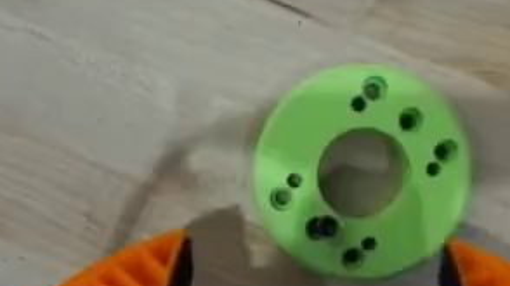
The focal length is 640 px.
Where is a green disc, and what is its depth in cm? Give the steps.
Position in the image: (363, 97)
Edges: (254, 171), (469, 171)
Size in the image = 469 - 254 = 215 px
Physical size ~ 8.6 cm
Depth = focal length * physical size / size in the image = 640 * 8.6 / 215 = 25.6 cm
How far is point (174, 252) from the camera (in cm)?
18.5
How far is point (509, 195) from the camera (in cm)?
27.6
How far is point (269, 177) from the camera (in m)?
0.254
